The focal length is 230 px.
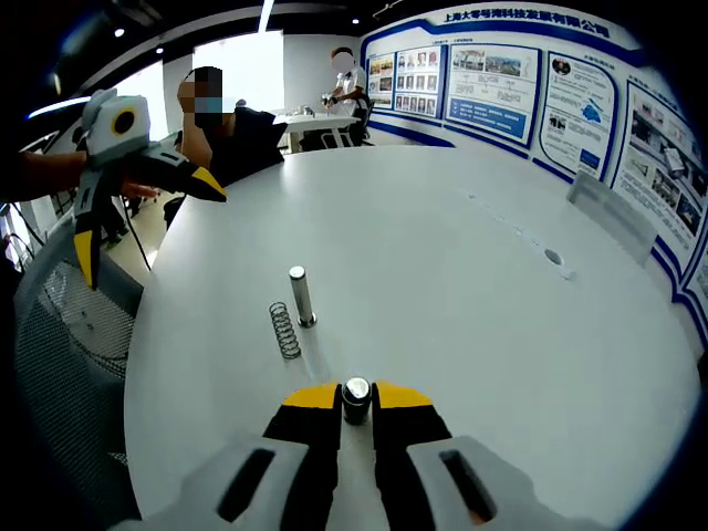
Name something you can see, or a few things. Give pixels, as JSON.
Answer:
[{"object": "mesh chair", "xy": [66, 366]}]

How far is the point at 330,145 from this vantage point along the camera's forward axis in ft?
6.805

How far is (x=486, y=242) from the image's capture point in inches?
11.96

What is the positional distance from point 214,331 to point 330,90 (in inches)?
184.59

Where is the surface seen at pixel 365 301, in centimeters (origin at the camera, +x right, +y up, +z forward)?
(0.7, -2.6, 21.9)

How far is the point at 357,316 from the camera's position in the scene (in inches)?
8.07

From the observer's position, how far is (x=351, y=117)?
6.097 feet

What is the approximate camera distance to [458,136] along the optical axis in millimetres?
2142

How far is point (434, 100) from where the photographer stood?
2193 mm

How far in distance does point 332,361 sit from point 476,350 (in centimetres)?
12.3

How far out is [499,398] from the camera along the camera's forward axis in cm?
14.2

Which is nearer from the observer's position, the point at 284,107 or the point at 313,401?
the point at 313,401

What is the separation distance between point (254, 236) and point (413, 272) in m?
0.215

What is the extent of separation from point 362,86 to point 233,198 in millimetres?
2447

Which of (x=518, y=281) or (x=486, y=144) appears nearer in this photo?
(x=518, y=281)

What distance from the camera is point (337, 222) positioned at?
0.325m

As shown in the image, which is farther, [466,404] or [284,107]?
[284,107]

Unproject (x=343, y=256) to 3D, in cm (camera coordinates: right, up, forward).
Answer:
(-1.7, 2.1, 26.9)
